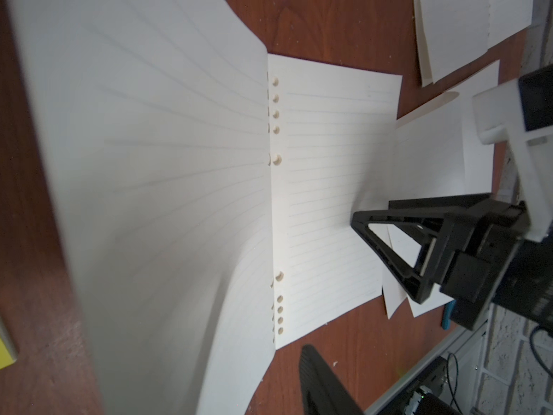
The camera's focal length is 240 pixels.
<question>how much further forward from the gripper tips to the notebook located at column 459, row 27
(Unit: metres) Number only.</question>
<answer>0.257</answer>
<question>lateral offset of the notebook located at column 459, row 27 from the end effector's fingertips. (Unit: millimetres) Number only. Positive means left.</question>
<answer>-234</answer>
